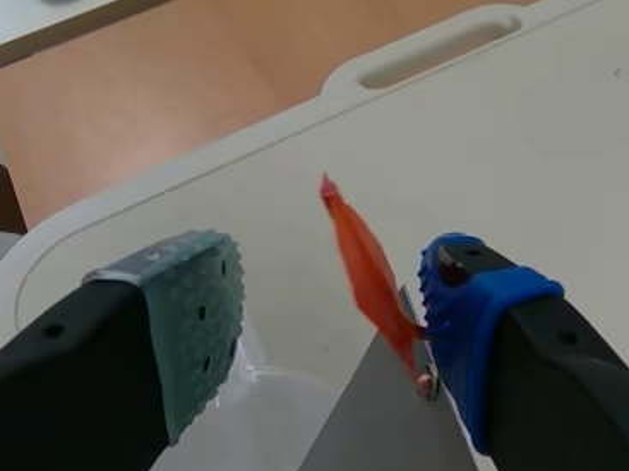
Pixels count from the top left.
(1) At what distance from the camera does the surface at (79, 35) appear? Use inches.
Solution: 31.1 in
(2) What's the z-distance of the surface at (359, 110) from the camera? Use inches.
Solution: 13.6 in
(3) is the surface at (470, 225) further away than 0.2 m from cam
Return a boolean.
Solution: true
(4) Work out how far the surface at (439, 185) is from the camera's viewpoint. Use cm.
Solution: 31.2 cm
